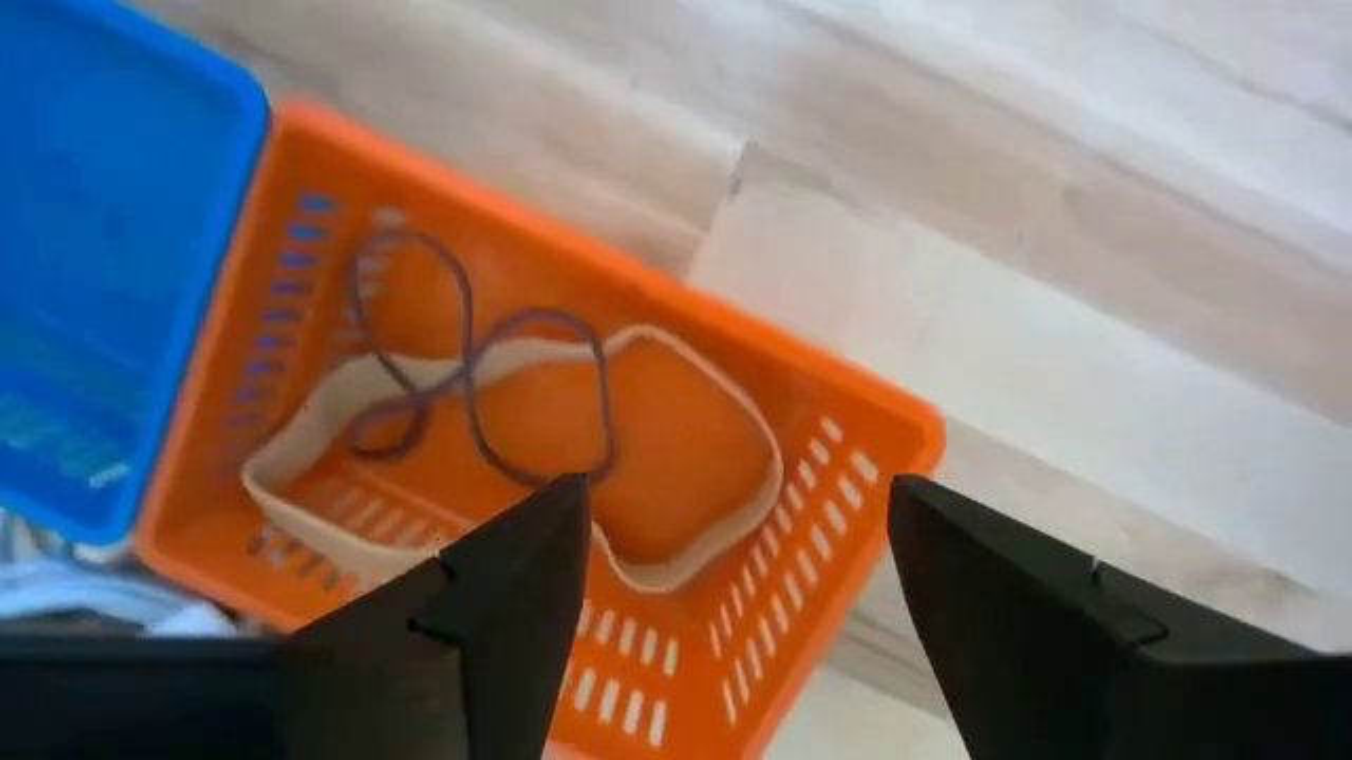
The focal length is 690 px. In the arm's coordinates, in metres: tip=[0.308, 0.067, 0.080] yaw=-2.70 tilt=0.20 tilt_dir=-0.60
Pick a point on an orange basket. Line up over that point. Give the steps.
Orange basket: at (698, 655)
Spot straight below the gripper: (747, 395)
Offset right in the image ≈ -0.012 m
Offset up in the image ≈ -0.077 m
Image right, in the arm's axes = (cos(yaw), sin(yaw)) = (cos(-2.70), sin(-2.70)) = (-0.904, -0.427)
Image up, in the arm's axes = (-sin(yaw), cos(yaw)) = (0.427, -0.904)
Move = offset right * image right + offset up * image up = -0.012 * (-0.904, -0.427) + (-0.077) * (0.427, -0.904) = (-0.022, 0.075) m
Target = tip + move = (0.308, 0.067) + (-0.022, 0.075) = (0.286, 0.142) m
Distance to move = sqrt((-0.022)^2 + 0.075^2) = 0.078 m
Already lined up (within 0.02 m)? 0.078 >= 0.02, so no
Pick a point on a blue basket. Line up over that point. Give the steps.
Blue basket: at (134, 115)
Spot straight below the gripper: (747, 395)
Offset right in the image ≈ -0.173 m
Offset up in the image ≈ 0.076 m
Image right, in the arm's axes = (cos(yaw), sin(yaw)) = (cos(-2.70), sin(-2.70)) = (-0.904, -0.427)
Image up, in the arm's axes = (-sin(yaw), cos(yaw)) = (0.427, -0.904)
Move = offset right * image right + offset up * image up = -0.173 * (-0.904, -0.427) + 0.076 * (0.427, -0.904) = (0.189, 0.005) m
Target = tip + move = (0.308, 0.067) + (0.189, 0.005) = (0.497, 0.072) m
Distance to move = sqrt(0.189^2 + 0.005^2) = 0.189 m
Already lined up (within 0.02 m)? 0.189 >= 0.02, so no
